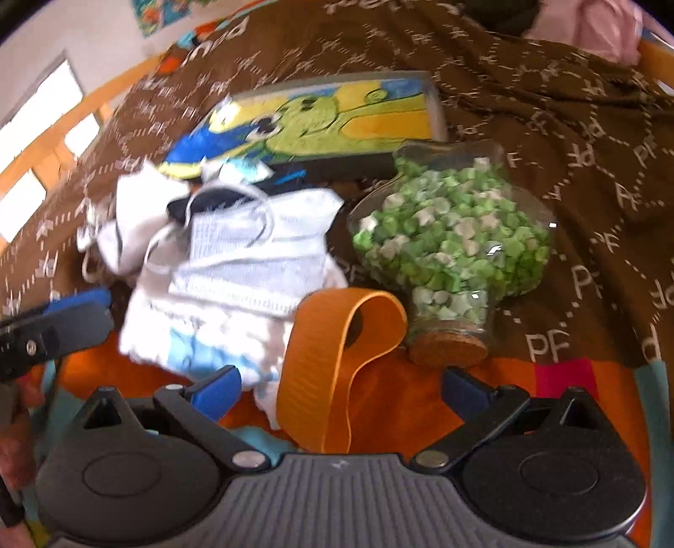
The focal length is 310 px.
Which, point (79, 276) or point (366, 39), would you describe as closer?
point (79, 276)

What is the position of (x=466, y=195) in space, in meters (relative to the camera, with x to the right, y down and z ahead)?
(0.087, -0.067, 0.198)

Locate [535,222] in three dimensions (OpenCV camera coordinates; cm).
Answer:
(12.0, -4.4, 16.3)

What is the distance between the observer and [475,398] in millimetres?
93

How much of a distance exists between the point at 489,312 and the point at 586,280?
0.319 ft

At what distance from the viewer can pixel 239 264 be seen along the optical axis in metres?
0.16

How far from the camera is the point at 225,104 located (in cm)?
44.9

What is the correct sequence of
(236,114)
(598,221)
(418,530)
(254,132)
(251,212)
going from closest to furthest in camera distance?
(418,530)
(251,212)
(598,221)
(254,132)
(236,114)

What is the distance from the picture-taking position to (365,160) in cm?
27.2

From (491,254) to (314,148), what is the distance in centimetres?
27.0

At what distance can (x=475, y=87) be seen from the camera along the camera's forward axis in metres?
0.39

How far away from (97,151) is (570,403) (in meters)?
0.76

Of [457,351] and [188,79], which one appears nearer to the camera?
[457,351]

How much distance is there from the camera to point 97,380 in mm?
192

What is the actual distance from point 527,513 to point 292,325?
0.497ft

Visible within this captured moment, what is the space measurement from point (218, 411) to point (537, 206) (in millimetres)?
203

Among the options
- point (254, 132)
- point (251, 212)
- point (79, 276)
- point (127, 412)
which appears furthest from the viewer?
point (254, 132)

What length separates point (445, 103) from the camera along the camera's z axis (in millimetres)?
372

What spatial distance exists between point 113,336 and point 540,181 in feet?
1.36

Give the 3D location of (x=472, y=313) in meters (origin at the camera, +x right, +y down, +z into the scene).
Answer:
(0.072, 0.011, 0.163)

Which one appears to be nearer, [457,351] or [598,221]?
[457,351]

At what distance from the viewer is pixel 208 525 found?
0.120 ft

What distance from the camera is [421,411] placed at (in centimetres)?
16.5
